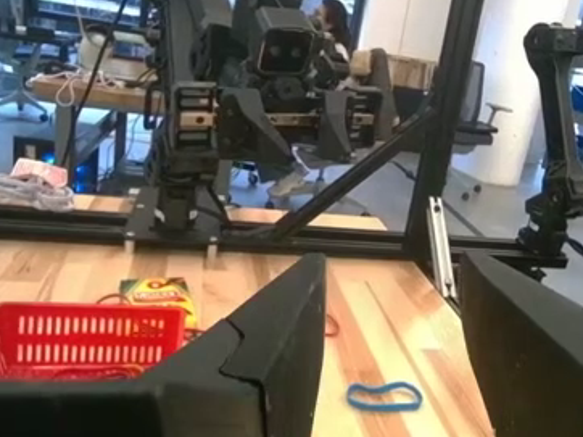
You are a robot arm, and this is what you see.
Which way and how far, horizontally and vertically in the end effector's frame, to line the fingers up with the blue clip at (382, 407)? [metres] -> It's 0.017 metres right and 0.297 metres down in the gripper's frame.
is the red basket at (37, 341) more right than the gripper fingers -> no
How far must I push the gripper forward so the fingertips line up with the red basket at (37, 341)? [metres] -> Something like 0.271 metres.
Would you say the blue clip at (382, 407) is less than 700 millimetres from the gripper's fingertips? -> yes
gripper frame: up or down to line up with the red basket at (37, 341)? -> Go down.
